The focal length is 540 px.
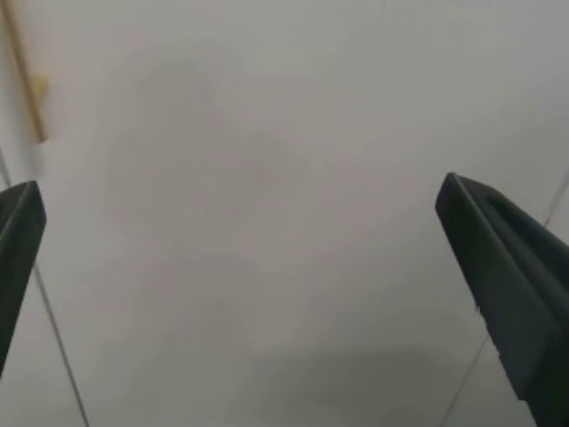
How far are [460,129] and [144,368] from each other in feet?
1.11

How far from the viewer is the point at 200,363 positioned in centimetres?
49.2

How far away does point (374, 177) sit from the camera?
377 mm

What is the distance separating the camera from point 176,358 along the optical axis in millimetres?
483

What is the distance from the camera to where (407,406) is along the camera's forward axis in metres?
0.59

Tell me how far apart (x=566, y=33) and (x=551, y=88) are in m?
0.04

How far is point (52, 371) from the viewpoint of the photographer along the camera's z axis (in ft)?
1.55

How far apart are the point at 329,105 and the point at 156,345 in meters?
0.27

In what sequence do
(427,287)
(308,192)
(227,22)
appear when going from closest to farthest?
(227,22) → (308,192) → (427,287)

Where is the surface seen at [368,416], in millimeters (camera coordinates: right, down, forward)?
(89, 221, 595)

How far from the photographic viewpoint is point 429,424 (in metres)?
0.62

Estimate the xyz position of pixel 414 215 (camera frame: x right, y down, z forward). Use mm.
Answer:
(92, 2, 406)

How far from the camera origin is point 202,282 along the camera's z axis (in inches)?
16.53

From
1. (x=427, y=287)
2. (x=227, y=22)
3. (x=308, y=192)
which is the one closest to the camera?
(x=227, y=22)

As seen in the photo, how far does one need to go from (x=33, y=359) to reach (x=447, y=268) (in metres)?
0.37

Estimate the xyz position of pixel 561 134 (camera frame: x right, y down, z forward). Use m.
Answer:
(0.179, -0.051, 0.378)

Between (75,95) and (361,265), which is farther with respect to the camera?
(361,265)

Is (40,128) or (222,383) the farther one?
(222,383)

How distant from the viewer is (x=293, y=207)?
383mm

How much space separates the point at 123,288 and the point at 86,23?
21.4 centimetres

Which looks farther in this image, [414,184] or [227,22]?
[414,184]

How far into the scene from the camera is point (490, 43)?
32.5cm

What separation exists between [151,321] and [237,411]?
0.17 meters
